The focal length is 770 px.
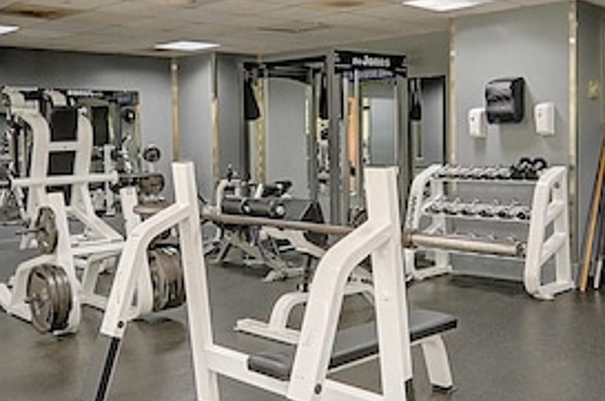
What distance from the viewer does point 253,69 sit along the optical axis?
8195 millimetres

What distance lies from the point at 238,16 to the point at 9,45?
3.60 meters

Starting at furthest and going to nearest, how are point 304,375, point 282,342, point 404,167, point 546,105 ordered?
point 404,167
point 546,105
point 282,342
point 304,375

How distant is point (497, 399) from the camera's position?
3946 mm

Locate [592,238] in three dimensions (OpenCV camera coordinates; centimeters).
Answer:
(256, 32, 683)

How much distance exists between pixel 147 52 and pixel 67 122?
4.13 m

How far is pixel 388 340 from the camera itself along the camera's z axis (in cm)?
285

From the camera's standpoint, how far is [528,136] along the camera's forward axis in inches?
282

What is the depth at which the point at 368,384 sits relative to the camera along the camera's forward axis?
418 centimetres

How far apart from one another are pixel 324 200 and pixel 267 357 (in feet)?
17.5

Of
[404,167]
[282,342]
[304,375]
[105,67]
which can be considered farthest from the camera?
[105,67]

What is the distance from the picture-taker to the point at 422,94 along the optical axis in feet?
30.8

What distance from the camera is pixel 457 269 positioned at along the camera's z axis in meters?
7.55

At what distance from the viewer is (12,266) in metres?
6.50

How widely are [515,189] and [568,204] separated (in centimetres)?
56

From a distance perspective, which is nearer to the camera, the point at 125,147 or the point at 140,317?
the point at 140,317

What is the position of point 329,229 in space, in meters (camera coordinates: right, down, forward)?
(0.12, 0.13, 3.57)

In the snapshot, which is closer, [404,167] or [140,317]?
[140,317]

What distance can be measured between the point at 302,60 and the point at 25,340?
382 centimetres

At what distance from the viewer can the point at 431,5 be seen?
22.9 ft

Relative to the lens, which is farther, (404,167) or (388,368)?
(404,167)

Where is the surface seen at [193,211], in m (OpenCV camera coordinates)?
(-0.51, 0.05, 3.63)

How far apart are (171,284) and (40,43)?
5.42 meters
